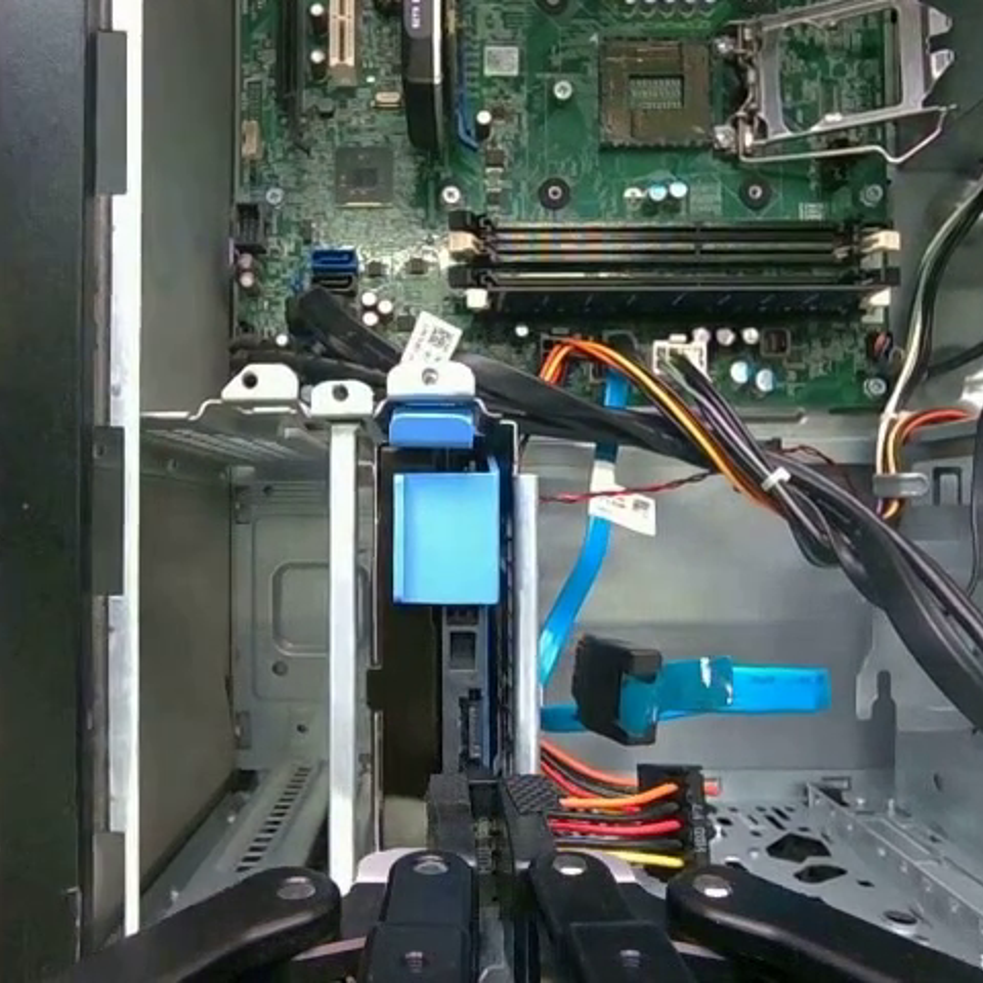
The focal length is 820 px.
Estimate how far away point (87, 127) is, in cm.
15.0
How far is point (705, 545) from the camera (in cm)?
32.0
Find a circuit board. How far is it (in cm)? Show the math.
Position in the image: (605, 93)
Edge pixels: (239, 197), (886, 206)
Apparent span = √((886 - 239)² + (206 - 197)²) = 647 px
Physical span ≈ 24.3 cm
Distance from the camera = focal length · physical span / apparent span = 820 · 24.3 / 647 = 30.8 cm
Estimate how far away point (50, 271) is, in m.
0.148
